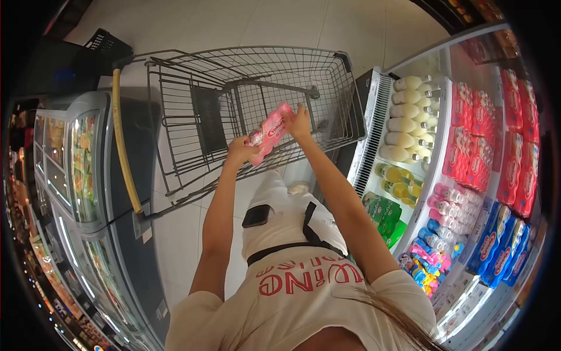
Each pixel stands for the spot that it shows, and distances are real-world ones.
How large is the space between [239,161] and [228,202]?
106 mm

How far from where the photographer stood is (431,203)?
1.772ft

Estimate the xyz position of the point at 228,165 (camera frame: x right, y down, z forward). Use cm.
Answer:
(-12.4, -2.8, 42.4)

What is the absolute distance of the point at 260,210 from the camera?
0.55 m

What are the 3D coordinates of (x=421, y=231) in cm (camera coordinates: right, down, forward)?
(62.6, 24.3, 58.5)

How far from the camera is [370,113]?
82.8 cm

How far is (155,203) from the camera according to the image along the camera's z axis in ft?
4.38

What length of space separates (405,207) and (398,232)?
178mm

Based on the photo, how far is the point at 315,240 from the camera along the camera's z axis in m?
0.38

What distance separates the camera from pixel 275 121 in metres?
0.54

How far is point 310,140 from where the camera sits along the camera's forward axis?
0.46 meters

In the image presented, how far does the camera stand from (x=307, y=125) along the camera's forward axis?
49.2 centimetres

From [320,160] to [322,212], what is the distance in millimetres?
206

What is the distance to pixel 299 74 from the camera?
77.7 cm

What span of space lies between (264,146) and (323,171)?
214 millimetres

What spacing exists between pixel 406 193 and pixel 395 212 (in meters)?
0.11

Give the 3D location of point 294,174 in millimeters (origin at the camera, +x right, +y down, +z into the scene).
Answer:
(104, -14, 1303)
